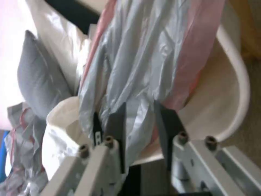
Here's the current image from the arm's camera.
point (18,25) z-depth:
75.7cm
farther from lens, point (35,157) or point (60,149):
point (35,157)
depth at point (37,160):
70.0cm
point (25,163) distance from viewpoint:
68.2cm
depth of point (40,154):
69.7cm
